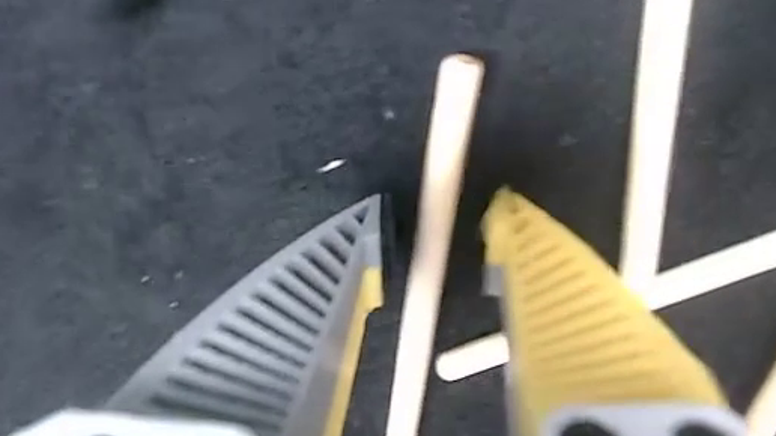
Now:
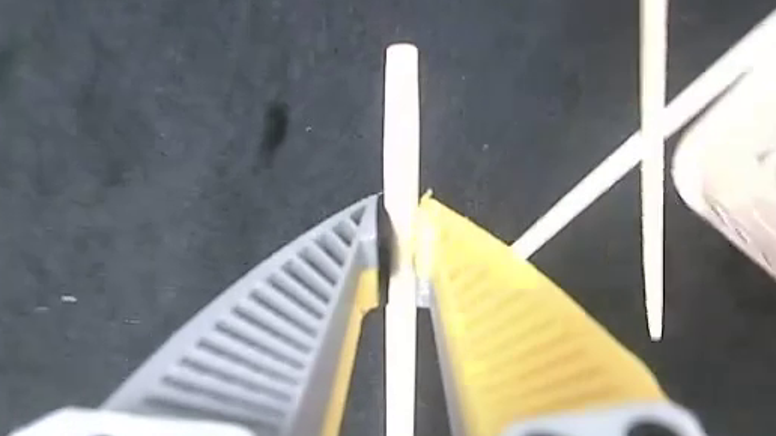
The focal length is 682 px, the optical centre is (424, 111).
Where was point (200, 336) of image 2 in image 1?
on the gripper
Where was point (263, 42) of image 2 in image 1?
out of view
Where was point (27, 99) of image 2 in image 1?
out of view
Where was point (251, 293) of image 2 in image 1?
on the gripper
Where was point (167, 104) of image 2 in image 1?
out of view
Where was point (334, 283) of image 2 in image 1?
on the gripper
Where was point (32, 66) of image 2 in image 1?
out of view
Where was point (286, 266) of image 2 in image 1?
on the gripper
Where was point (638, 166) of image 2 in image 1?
out of view
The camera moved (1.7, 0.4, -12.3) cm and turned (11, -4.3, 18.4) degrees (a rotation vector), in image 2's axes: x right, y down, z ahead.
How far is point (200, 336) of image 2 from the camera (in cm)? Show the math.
In image 1: it moves with the camera, so can't triangulate
Depth by eye ≈ 9.4 cm
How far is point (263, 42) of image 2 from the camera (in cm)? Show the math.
In image 1: out of view, so can't triangulate
Depth by eye ≈ 22.1 cm
